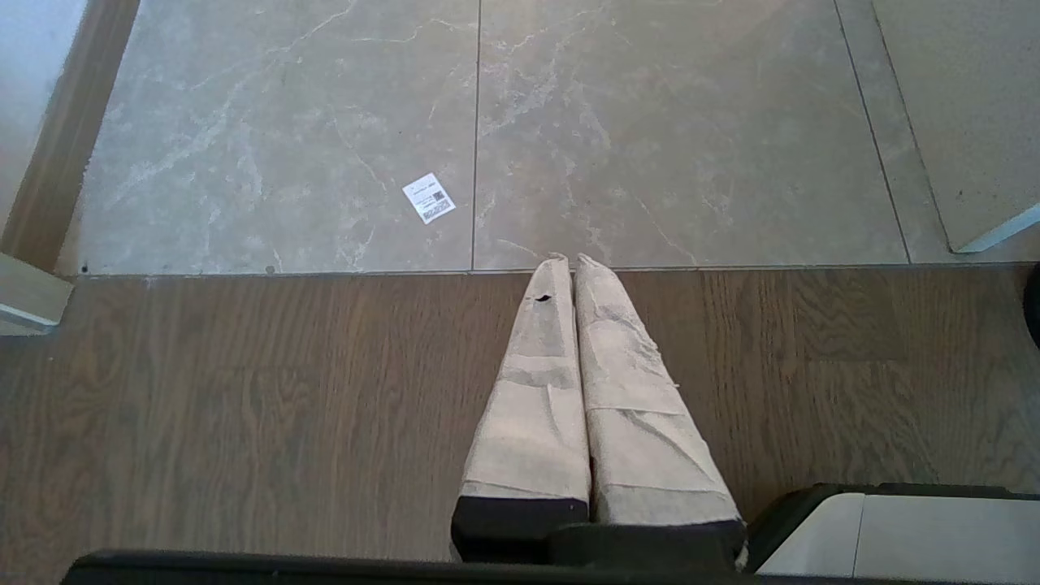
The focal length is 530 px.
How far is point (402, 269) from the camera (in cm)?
74.9
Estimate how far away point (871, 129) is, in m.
0.818
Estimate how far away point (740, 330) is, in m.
0.712
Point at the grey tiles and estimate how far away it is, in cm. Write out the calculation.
Pixel: (283, 130)
Endpoints: (97, 137), (472, 137)
Span in pixels = 472 − 97 = 375 px
True span ≈ 59.3 cm
Depth = focal length × true span / span in pixels = 530 × 59.3 / 375 = 83.8 cm
